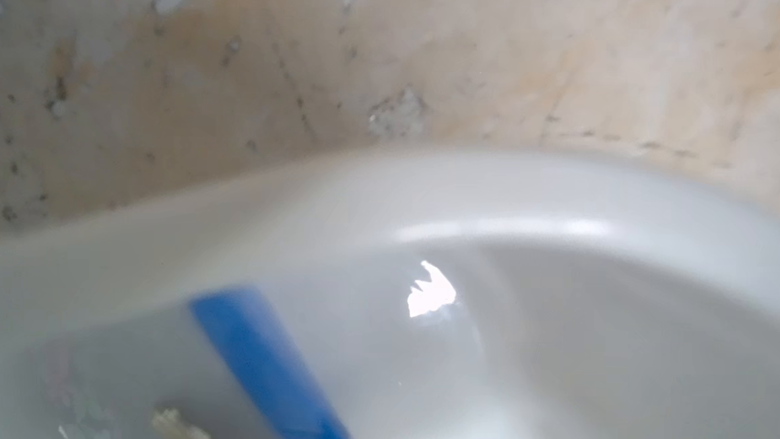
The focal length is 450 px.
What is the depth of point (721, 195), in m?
0.098
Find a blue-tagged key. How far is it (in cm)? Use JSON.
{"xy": [269, 374], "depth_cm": 9.6}
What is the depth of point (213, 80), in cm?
8.3
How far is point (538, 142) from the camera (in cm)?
8.9
